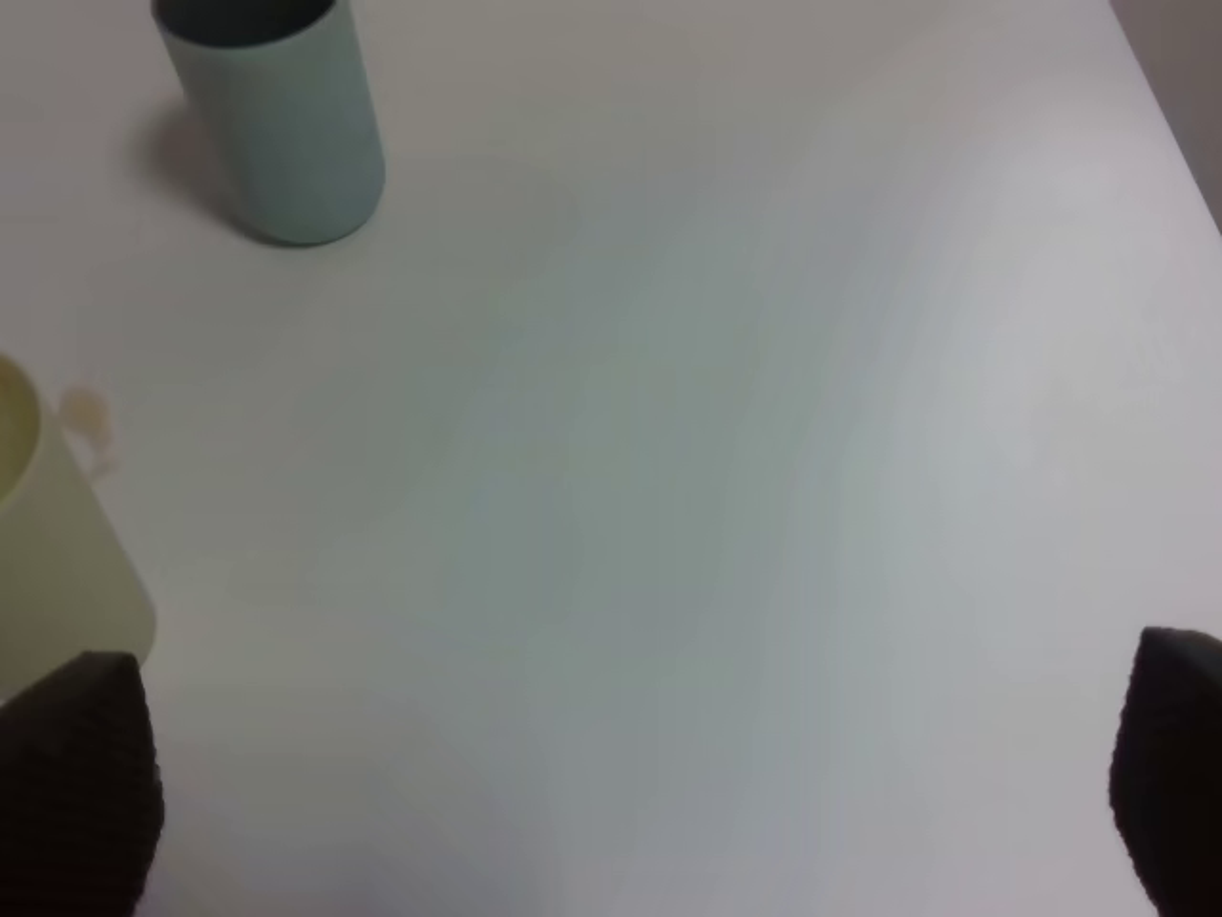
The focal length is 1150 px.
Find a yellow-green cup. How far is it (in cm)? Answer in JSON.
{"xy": [48, 554], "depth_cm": 29.1}
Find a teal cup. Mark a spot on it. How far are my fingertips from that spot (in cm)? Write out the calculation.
Where the fingertips would meet: at (651, 761), depth ≈ 12.0 cm
Teal cup: at (277, 115), depth ≈ 40.7 cm
Forward = object depth - fingertip depth = 40.7 - 12.0 = 28.7 cm
Right of the fingertips ≈ -12.0 cm
Down from the fingertips ≈ -15.4 cm
Straight-line distance = sqrt(forward^2 + right^2 + down^2) = sqrt(28.7^2 + (-12.0)^2 + (-15.4)^2) = 34.7 cm
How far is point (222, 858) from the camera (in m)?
0.323
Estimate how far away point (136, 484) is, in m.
0.403
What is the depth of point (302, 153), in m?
0.425
